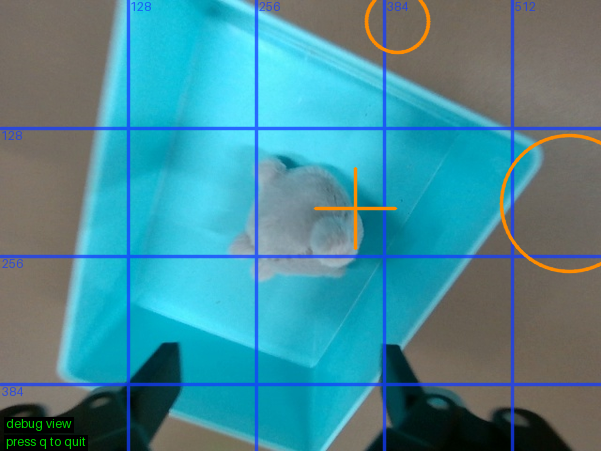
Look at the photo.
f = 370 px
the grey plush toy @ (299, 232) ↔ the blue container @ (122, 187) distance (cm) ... 13
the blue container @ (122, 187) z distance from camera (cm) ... 27
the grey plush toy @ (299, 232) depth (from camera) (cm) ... 27
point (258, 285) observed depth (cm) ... 37
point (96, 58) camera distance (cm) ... 29
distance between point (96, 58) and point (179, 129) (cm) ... 8
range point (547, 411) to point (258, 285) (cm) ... 38
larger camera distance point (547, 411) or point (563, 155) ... point (547, 411)
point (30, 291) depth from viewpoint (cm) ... 39
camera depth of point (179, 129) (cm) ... 31
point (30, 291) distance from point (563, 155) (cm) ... 54
